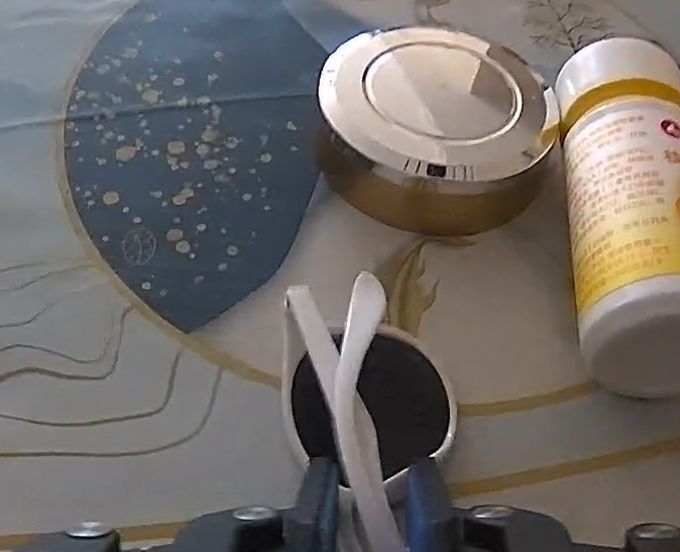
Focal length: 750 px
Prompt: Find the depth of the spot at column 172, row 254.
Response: 211 mm

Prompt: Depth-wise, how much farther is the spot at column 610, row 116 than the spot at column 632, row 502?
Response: 28 mm

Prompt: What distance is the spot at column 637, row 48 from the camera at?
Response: 215 mm

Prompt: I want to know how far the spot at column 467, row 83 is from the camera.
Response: 226 mm

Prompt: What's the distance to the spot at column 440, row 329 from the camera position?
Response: 201 mm

